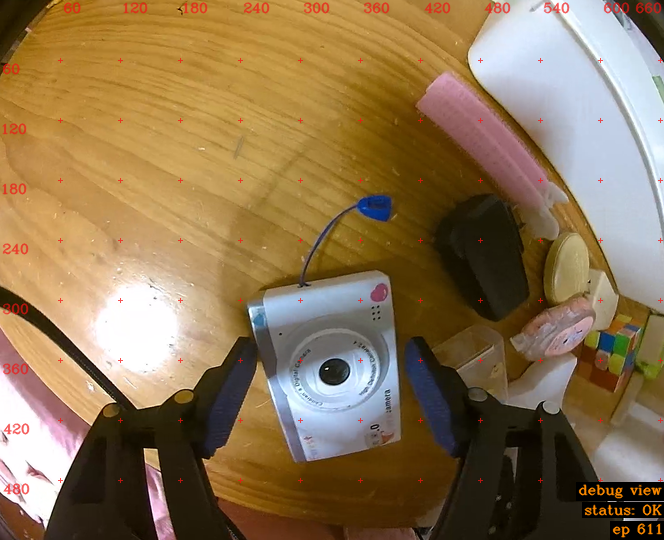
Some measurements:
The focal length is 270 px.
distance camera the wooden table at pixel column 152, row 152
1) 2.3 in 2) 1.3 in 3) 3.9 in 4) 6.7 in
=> 3) 3.9 in
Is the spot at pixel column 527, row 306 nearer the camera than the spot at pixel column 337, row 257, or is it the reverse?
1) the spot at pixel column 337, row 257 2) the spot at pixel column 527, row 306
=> 1) the spot at pixel column 337, row 257
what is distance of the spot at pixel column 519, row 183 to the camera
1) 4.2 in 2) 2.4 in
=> 1) 4.2 in
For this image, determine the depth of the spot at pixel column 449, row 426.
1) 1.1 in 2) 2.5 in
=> 2) 2.5 in
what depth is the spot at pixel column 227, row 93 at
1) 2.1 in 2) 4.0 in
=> 2) 4.0 in
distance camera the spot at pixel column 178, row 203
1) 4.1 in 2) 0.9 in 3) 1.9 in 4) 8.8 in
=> 1) 4.1 in
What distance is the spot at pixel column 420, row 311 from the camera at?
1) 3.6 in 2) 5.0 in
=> 2) 5.0 in
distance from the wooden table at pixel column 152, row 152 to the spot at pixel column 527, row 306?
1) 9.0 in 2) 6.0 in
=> 1) 9.0 in
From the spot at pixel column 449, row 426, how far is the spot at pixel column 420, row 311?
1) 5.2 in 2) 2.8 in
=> 2) 2.8 in
